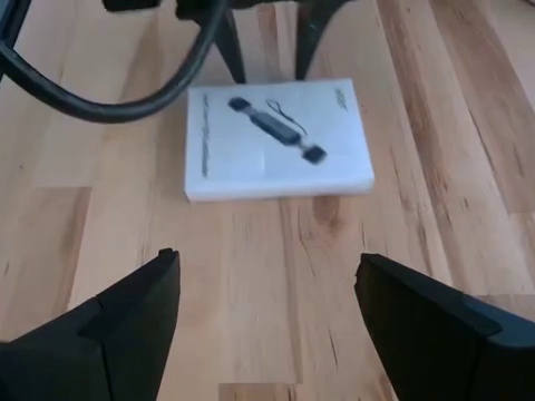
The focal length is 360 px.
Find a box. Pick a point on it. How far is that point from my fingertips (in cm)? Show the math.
Where the fingertips would meet: pixel (271, 263), depth ≈ 10.9 cm
Box: pixel (278, 145), depth ≈ 23.0 cm
Ahead = object depth − fingertip depth = 23.0 − 10.9 = 12.1 cm
Right of the fingertips ≈ 1.6 cm
Down from the fingertips ≈ -5.5 cm
Straight-line distance = √(ahead² + right² + down²) = √(12.1² + 1.6² + (-5.5)²) = 13.4 cm
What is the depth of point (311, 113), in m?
0.239
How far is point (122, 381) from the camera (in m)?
0.064
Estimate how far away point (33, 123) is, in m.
0.270
